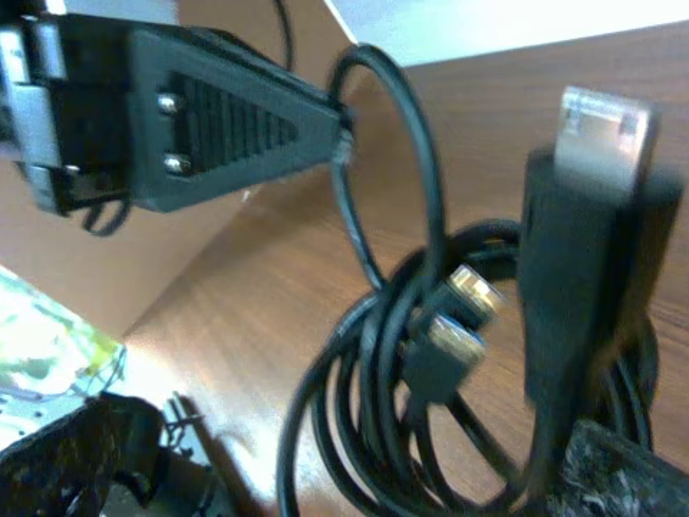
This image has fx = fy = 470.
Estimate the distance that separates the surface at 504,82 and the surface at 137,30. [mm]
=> About 661 mm.
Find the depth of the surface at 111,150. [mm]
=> About 169 mm.
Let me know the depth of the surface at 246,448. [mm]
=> About 519 mm.
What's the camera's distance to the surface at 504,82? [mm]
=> About 706 mm.
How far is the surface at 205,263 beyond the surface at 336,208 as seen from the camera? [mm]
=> About 166 mm.
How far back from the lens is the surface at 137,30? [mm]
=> About 155 mm.
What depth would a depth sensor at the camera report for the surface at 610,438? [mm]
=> About 77 mm.
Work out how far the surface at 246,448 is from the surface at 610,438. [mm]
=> About 503 mm.
